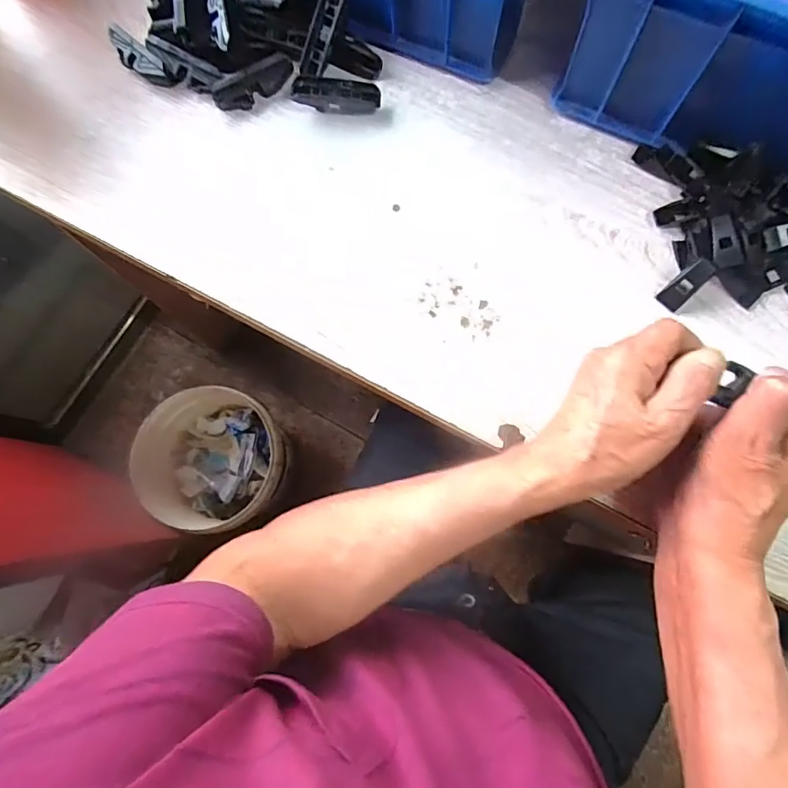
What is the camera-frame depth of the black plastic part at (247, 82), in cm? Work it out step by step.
Opposite edges: (214, 101), (293, 66)
Physical span parallel to the image plane: about 7.4 cm
Span in the image = sqrt((293 - 214)^2 + (101 - 66)^2) = 86 px
Focal length: about 480 px
Distance = focal length * physical span / span in the image = 480 * 7.4 / 86 = 41.3 cm
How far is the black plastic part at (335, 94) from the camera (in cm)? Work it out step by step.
Opposite edges: (291, 92), (380, 99)
Physical span parallel to the image plane: about 7.6 cm
Span in the image = sqrt((380 - 291)^2 + (99 - 92)^2) = 89 px
Distance = focal length * physical span / span in the image = 480 * 7.6 / 89 = 41.0 cm
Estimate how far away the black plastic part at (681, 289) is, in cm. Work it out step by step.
Opposite edges: (663, 306), (710, 262)
Physical span parallel to the image plane: about 4.8 cm
Span in the image = sqrt((710 - 663)^2 + (306 - 262)^2) = 64 px
Distance = focal length * physical span / span in the image = 480 * 4.8 / 64 = 36.0 cm
